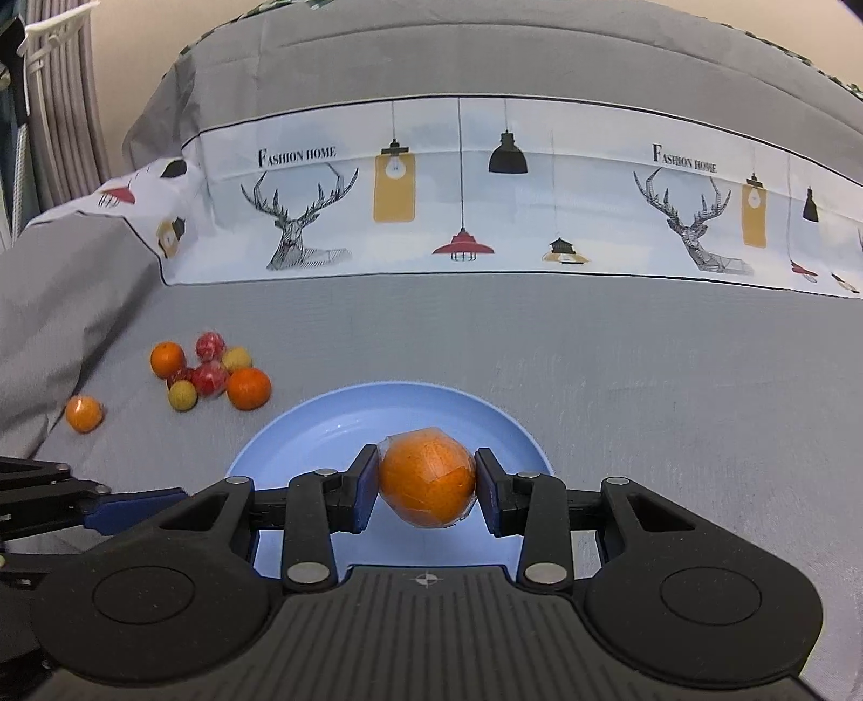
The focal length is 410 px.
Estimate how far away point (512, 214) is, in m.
0.537
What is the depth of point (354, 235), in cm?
55.3
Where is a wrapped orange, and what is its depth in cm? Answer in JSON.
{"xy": [426, 478], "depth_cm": 12.0}
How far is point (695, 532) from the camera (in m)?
0.060
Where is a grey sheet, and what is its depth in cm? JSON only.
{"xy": [648, 378], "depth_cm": 30.8}
